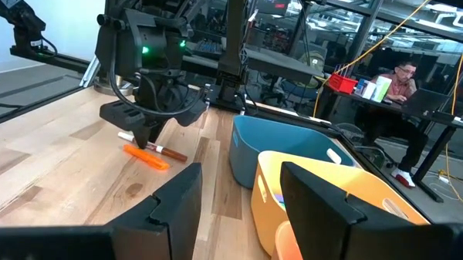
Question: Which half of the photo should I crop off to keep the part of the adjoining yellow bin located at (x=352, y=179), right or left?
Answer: left

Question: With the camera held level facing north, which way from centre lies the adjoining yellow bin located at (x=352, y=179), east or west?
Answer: east

